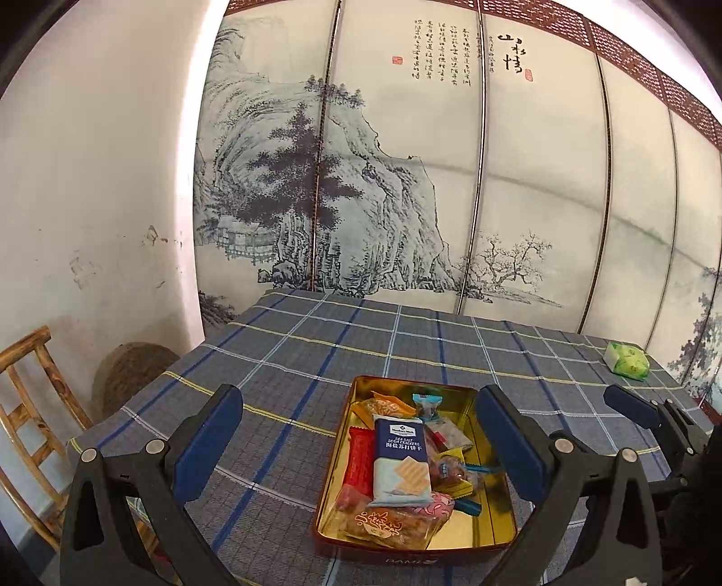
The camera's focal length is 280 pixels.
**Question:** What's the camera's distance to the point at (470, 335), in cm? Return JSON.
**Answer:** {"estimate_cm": 62.6}

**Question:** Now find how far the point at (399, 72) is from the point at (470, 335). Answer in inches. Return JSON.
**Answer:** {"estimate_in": 31.6}

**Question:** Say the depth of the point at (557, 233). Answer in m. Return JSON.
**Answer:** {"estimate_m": 0.713}

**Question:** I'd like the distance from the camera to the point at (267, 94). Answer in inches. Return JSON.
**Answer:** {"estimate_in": 26.6}

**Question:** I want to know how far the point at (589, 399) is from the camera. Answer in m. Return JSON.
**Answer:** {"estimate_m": 0.386}

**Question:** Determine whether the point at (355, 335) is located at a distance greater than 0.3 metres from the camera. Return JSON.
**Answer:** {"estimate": true}

